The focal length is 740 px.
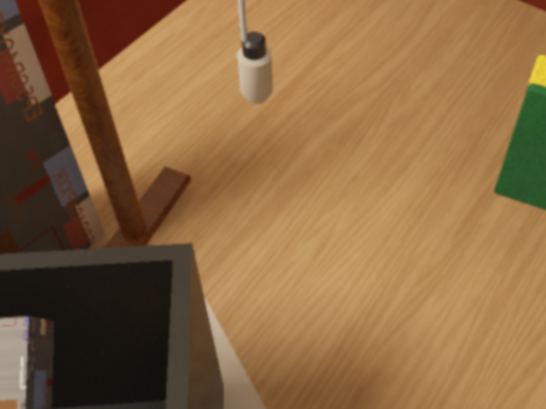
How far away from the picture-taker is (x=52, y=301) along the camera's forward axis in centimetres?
47.7

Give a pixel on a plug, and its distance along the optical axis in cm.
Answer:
(255, 69), 44.3 cm

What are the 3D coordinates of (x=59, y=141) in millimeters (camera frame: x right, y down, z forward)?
(-170, -50, 600)

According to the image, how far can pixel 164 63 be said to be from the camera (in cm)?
85.7

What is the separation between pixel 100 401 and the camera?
2.012 feet

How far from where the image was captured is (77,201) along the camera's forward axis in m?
0.661

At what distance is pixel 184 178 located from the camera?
0.743 meters

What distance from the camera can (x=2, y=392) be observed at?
37.7 centimetres

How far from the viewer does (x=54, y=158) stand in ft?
1.995

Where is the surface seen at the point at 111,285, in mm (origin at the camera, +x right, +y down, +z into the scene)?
(-99, 50, 465)

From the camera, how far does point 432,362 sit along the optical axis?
63.2cm
